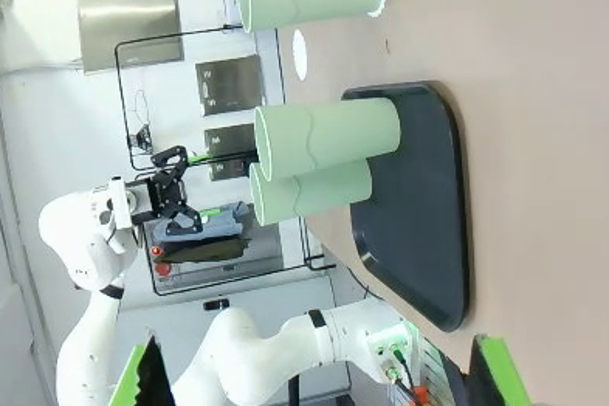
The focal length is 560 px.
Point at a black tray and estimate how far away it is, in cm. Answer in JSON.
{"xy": [408, 228], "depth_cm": 66.2}
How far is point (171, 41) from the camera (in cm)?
413.2
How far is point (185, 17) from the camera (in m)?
4.137
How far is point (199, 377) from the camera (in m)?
1.048
